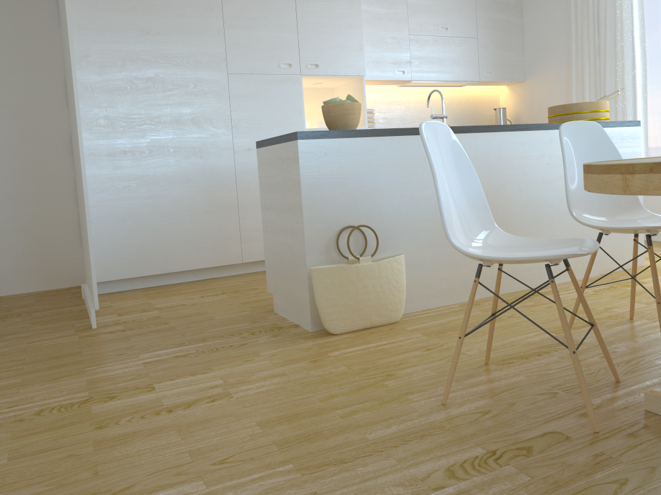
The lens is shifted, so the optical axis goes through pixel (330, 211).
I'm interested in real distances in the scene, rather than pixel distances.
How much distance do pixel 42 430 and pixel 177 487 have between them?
2.16ft

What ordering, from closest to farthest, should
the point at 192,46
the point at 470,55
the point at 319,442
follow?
the point at 319,442
the point at 192,46
the point at 470,55

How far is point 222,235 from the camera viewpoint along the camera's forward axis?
435 centimetres

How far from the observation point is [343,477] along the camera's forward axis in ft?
4.61

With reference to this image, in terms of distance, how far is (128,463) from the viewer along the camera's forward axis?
155cm

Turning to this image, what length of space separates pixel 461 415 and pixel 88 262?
8.02ft

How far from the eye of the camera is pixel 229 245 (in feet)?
14.3

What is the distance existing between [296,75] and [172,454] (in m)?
3.47

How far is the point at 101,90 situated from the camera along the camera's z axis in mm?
3942

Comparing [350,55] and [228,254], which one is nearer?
[228,254]

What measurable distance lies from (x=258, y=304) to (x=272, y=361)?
1083 millimetres

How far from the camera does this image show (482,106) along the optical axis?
6144 millimetres

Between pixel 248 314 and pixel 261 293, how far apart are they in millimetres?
539

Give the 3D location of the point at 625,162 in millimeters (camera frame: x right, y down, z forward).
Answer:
(621, -103, 1201)

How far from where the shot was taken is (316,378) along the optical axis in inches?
82.3

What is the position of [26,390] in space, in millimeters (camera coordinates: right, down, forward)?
(-1159, 683, 2179)

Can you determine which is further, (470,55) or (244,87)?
(470,55)

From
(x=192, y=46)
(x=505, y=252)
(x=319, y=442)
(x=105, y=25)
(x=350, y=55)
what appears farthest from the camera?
(x=350, y=55)

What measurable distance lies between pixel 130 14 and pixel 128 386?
284 centimetres

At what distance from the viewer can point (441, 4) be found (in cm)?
540

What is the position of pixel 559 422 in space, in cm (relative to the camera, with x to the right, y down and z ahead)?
(65, 60, 162)

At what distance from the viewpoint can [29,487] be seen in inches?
57.3

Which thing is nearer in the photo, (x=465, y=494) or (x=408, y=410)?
(x=465, y=494)
